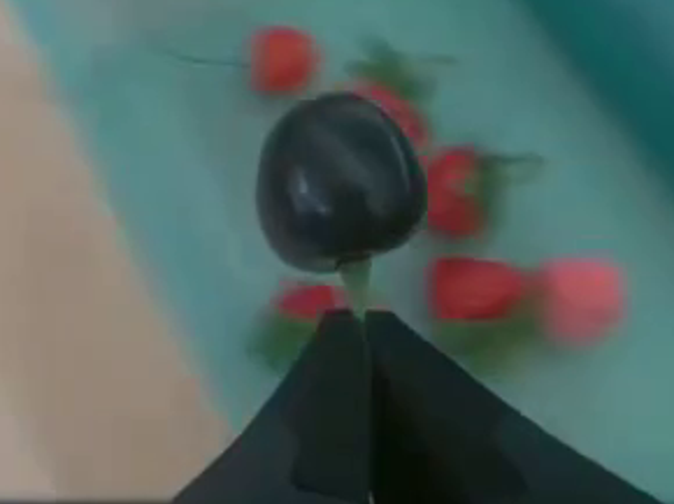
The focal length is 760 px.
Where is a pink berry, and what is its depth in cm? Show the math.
Pixel: (582, 284)
Edges: (577, 259), (587, 342)
Apparent size = √((587 − 577)² + (342 − 259)²) = 84 px
Actual size ≈ 2.9 cm
Depth = focal length × actual size ÷ apparent size = 760 × 2.9 ÷ 84 = 26.2 cm
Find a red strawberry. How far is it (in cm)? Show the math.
Pixel: (282, 45)
Edges: (252, 60), (317, 60)
Apparent size = 317 − 252 = 65 px
Actual size ≈ 2.5 cm
Depth = focal length × actual size ÷ apparent size = 760 × 2.5 ÷ 65 = 29.2 cm
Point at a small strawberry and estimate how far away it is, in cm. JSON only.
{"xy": [472, 173], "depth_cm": 28.2}
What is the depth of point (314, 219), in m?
0.109
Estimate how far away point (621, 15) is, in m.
0.289
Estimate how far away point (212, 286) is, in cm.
25.7
